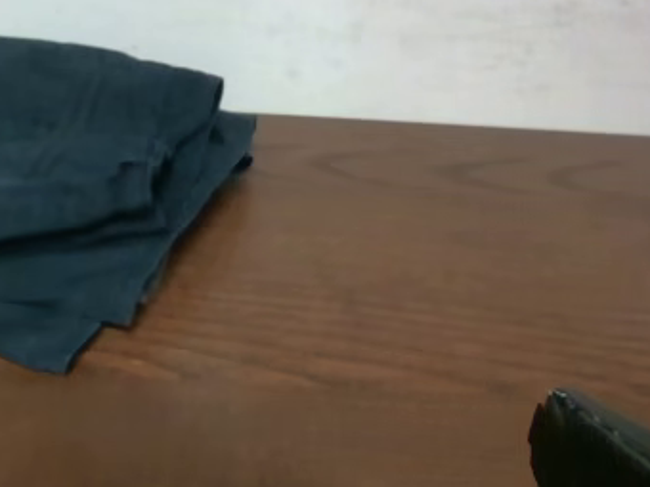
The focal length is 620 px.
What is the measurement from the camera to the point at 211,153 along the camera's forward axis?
0.440 m

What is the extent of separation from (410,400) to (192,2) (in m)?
0.398

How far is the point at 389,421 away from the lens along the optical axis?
0.315 metres

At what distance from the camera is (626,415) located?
0.341 m

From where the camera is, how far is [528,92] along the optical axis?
618 millimetres

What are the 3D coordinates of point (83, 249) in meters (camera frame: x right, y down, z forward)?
(-0.139, 0.004, 0.344)

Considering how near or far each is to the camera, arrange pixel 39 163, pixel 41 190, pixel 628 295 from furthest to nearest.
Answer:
pixel 628 295 → pixel 39 163 → pixel 41 190

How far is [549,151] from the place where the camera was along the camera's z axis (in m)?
0.599

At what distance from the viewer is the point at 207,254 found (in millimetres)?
408

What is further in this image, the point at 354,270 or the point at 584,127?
the point at 584,127

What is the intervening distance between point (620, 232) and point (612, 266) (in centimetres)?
5.3

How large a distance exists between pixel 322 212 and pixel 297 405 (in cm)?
18.4

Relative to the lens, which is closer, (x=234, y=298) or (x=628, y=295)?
(x=234, y=298)

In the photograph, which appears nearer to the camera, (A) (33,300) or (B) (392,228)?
(A) (33,300)

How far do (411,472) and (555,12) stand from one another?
1.486 feet

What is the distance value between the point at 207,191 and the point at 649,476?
349 mm

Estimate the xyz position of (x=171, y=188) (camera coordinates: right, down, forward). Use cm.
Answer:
(-10.2, -3.6, 39.9)

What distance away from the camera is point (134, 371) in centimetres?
31.7

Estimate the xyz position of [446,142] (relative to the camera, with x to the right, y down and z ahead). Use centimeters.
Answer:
(11.1, -9.5, 59.2)

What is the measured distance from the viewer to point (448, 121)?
0.627 m

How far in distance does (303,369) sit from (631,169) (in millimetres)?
400

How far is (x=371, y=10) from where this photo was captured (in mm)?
559

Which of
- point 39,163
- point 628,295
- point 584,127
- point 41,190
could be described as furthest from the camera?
point 584,127
